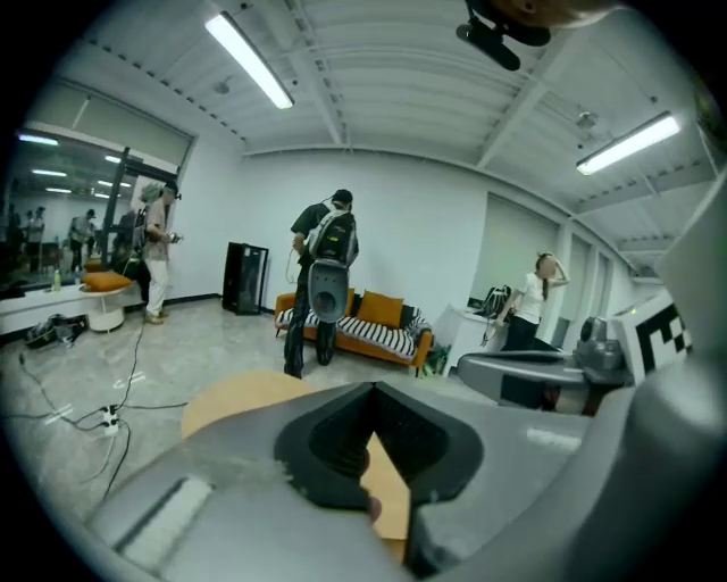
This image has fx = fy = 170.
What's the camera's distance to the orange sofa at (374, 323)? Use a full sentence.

Seen from the camera, the orange sofa at (374, 323) lies at a depth of 195cm.

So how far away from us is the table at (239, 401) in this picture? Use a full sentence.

The table at (239, 401) appears at a camera distance of 47cm.

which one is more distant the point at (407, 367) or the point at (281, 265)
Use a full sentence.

Of the point at (407, 367) and the point at (281, 265), the more distant from the viewpoint is the point at (281, 265).

